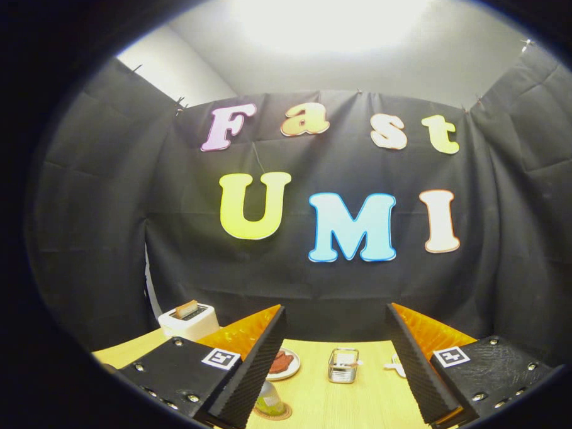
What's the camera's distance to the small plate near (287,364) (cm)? Maybe 43.4cm.
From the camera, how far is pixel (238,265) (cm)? Around 79.9cm.
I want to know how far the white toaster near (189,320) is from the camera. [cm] Its depth is about 48.8cm.
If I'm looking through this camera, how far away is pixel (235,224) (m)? Approximately 0.828m.
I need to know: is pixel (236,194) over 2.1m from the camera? Nope
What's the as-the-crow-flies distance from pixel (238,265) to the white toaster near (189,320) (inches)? I'd say 13.8in.
